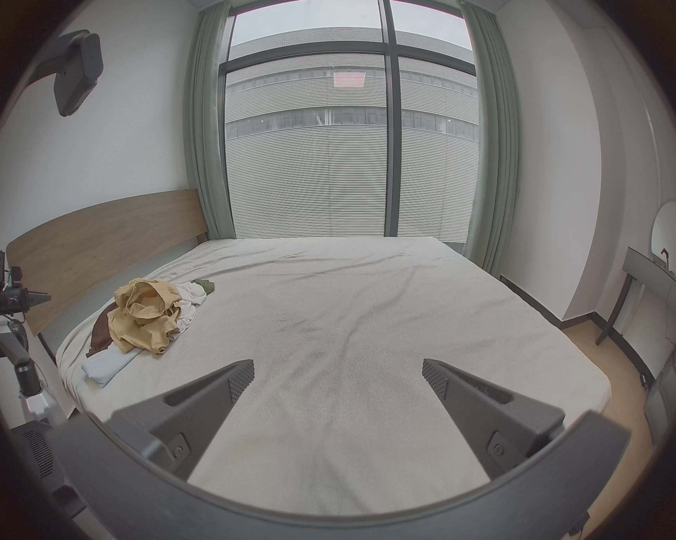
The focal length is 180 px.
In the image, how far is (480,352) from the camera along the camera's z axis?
0.352 m

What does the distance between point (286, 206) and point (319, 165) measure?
42.8 centimetres

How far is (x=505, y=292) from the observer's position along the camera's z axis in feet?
1.938

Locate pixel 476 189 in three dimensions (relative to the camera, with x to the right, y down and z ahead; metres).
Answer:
(1.098, -0.640, 1.151)

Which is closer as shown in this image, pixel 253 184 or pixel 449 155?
pixel 449 155

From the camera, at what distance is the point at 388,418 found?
25.6 cm

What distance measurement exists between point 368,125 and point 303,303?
140.4 centimetres

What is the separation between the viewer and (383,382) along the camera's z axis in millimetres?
321

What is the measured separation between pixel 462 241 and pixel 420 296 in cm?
117.0

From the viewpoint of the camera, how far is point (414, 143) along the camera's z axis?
3.700 ft

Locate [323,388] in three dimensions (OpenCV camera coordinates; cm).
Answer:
(-2.7, 22.9, 31.7)

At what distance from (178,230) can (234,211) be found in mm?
503

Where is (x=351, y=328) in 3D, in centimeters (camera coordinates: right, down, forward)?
(3.8, 15.3, 47.1)

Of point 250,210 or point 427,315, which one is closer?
point 427,315

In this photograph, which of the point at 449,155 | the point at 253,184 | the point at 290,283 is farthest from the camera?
the point at 253,184

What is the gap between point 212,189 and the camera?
120.9cm

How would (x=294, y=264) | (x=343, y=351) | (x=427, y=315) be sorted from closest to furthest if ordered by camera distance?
(x=343, y=351) → (x=427, y=315) → (x=294, y=264)

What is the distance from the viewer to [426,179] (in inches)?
48.27

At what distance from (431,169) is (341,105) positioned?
2.794 feet

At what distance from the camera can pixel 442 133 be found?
3.501 feet

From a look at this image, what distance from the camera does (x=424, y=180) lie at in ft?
4.038

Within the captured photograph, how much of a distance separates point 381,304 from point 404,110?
1.423 m

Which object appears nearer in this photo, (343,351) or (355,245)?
(343,351)
